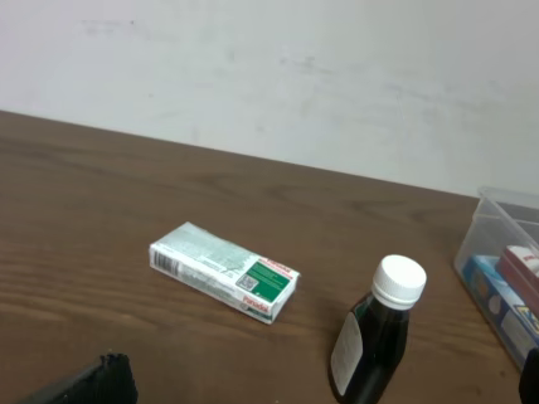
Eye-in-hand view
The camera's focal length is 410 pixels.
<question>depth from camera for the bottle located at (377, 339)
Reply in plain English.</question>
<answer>I'd estimate 0.258 m.</answer>
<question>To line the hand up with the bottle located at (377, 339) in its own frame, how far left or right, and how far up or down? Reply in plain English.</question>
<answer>It's 0.038 m right and 0.105 m down in the gripper's frame.</answer>
